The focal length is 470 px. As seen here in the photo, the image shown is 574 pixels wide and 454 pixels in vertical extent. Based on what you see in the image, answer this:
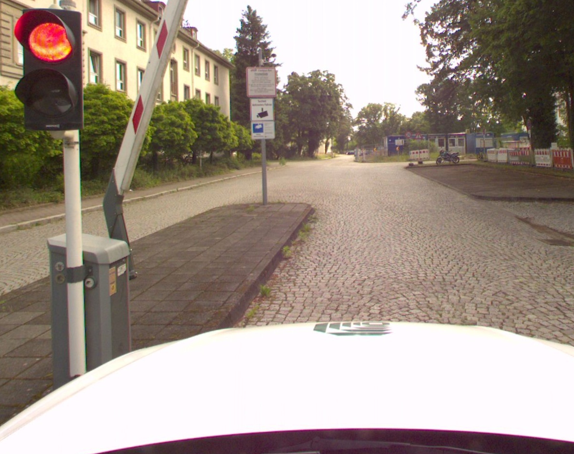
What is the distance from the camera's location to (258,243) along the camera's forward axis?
729 centimetres

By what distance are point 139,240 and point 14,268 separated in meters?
2.09

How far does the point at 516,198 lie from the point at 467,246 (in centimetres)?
749

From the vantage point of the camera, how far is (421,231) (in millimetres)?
8876

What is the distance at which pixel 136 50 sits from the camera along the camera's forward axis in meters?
33.0

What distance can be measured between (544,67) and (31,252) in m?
22.5

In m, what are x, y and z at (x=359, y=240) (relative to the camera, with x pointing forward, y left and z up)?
(8.13, -1.29, -0.21)

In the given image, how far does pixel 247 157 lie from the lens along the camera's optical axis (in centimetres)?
5456

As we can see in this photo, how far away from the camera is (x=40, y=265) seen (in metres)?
7.63

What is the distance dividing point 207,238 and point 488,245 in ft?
15.0

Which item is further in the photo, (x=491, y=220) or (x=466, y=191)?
(x=466, y=191)

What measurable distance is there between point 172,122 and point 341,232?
62.4ft

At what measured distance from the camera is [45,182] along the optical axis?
765 inches

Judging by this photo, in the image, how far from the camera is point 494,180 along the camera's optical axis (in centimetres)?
2068

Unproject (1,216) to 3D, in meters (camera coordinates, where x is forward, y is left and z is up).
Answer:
(14.14, 7.75, 0.41)

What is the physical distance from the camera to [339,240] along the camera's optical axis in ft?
27.1

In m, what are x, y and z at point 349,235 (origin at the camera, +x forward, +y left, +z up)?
(8.52, -1.18, -0.14)

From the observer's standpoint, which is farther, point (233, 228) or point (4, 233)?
point (4, 233)

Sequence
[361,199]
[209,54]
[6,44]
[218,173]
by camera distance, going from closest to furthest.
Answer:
[361,199]
[6,44]
[218,173]
[209,54]

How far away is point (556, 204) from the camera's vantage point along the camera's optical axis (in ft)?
40.0

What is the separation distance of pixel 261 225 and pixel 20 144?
943 cm

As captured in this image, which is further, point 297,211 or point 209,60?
point 209,60

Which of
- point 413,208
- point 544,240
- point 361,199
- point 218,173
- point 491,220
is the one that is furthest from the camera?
point 218,173
